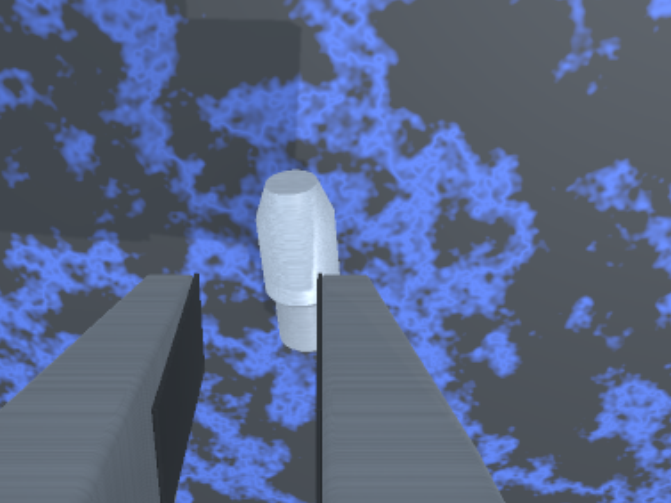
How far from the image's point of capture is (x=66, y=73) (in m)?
0.149

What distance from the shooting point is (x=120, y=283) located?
174 millimetres

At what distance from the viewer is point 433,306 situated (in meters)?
0.174

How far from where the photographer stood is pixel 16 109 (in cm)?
15.3

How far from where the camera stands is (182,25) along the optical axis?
143mm

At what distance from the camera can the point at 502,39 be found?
142 mm

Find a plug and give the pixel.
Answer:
(296,251)
